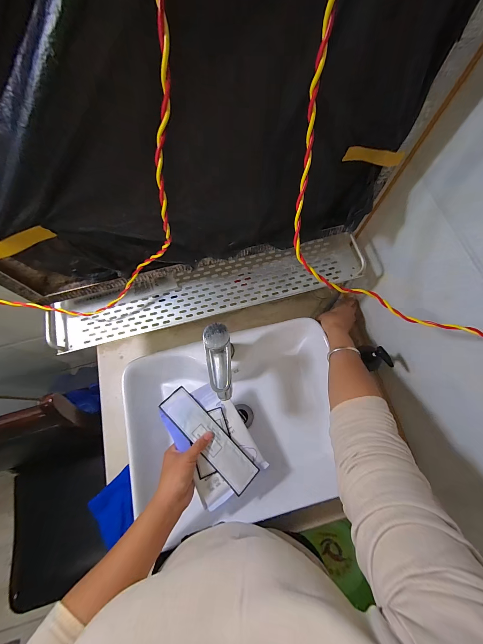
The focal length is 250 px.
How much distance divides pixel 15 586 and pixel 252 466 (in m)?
0.943

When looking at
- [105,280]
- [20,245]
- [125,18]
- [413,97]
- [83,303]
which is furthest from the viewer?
[83,303]

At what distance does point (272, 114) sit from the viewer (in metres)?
0.319

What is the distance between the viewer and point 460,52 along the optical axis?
239mm

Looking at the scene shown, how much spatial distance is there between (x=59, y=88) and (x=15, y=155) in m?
0.078

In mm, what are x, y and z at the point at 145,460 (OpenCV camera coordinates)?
(-192, 275, 499)

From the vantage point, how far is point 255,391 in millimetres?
641

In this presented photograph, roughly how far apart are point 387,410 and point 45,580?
1.198 metres

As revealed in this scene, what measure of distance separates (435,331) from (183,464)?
1.631 ft

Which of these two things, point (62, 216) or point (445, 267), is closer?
point (62, 216)

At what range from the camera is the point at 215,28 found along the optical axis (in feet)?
0.807

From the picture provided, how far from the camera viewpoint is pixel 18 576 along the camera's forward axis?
791mm

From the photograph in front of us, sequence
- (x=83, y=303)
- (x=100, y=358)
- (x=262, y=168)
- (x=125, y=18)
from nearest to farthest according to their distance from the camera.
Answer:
(x=125, y=18) → (x=262, y=168) → (x=83, y=303) → (x=100, y=358)

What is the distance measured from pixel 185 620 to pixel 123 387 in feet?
1.324

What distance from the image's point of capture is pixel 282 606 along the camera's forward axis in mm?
190

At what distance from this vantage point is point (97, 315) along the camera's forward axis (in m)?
0.465

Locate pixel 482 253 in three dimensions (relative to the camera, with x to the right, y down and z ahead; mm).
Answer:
(315, -89, 329)

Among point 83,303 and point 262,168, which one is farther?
point 83,303

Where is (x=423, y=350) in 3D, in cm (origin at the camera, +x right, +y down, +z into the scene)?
(34.1, 5.4, 47.2)

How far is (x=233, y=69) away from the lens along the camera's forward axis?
0.905 ft

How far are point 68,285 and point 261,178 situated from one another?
35.0cm

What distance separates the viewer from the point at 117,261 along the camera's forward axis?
391 mm

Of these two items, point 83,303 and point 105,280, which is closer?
point 105,280
